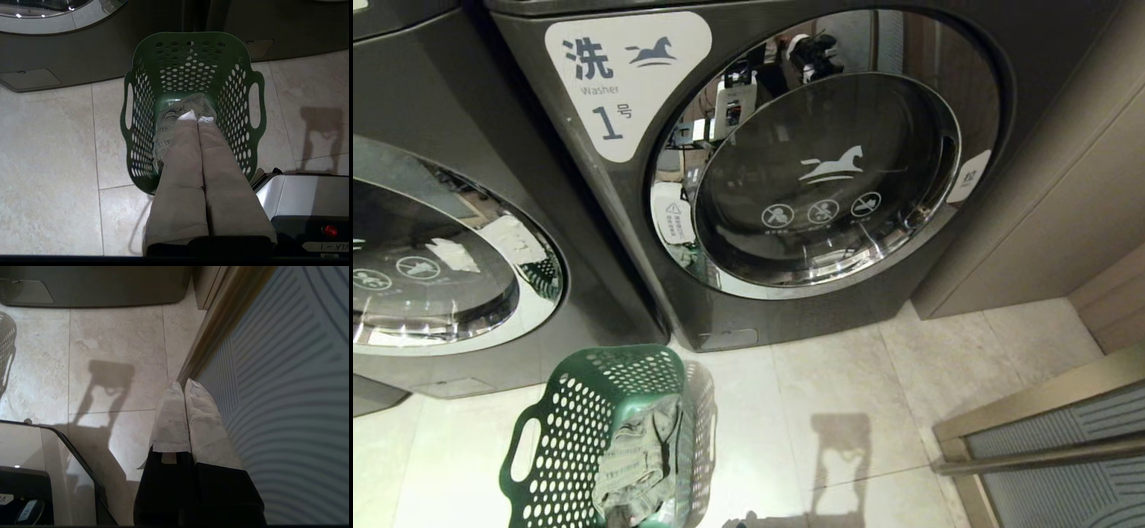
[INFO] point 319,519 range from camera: 0.221 meters.
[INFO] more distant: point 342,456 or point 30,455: Point 30,455.
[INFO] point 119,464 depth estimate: 0.749 meters.
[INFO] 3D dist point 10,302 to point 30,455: 0.613 meters.
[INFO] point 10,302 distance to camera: 0.787 meters.
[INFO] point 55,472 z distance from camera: 0.476 meters.
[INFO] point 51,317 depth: 0.831 meters.
